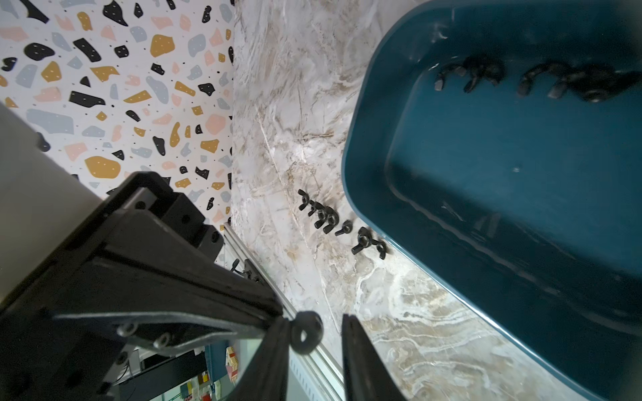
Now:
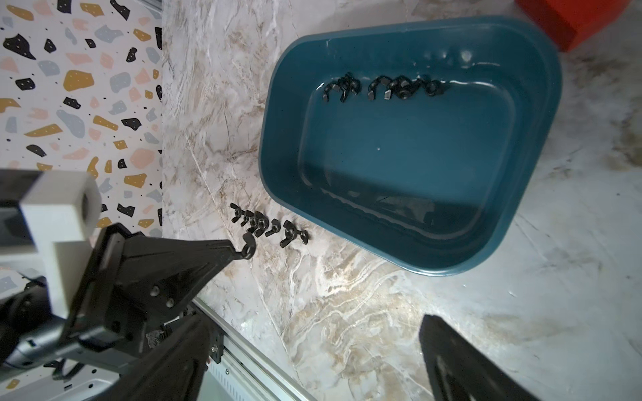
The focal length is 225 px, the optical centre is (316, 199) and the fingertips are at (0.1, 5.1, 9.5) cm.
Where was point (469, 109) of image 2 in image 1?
out of view
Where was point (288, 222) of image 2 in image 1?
[363, 229]
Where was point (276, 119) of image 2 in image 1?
[368, 112]
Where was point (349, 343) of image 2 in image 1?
[422, 378]
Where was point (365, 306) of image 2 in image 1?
[452, 351]
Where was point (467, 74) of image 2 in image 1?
out of view
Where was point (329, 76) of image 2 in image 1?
[451, 54]
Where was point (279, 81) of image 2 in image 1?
[382, 60]
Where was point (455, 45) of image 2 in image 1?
out of view
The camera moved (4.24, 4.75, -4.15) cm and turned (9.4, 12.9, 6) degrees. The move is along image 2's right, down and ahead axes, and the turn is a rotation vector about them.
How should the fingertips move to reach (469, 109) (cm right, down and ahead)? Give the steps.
In image 1: out of view, so can't triangulate
Depth ≈ 19.4 cm
Right of the camera ≈ 13.3 cm
Down from the camera ≈ -7.2 cm
Offset = (right, down, depth) - fingertips = (13.3, -7.2, 19.4) - (0.1, 5.1, 9.5) = (13.2, -12.3, 9.9) cm
Is that point where the fingertips would close? no
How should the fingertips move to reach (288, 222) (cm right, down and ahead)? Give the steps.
In image 1: (363, 229)
Lens distortion: small
Corrected for the turn = (363, 229) rotated by (-9.4, -12.9, -6) degrees = (317, 264)
Disparity in y = 264 - 222 = 42 px
Pixels from centre = 264 - 199 = 65 px
Depth = (focal length · move down - pixels from centre · move ahead) / disparity = (225 · 4.75 - 65 · (-4.15)) / 42 = (1068.75 - (-269.75)) / 42 = 1338.5 / 42 = 31.9 cm
Right of the camera ≈ -4.0 cm
Down from the camera ≈ 3.1 cm
Offset = (right, down, depth) - fingertips = (-4.0, 3.1, 31.9) - (0.1, 5.1, 9.5) = (-4.1, -2.0, 22.4) cm
Is that point where the fingertips would close? no
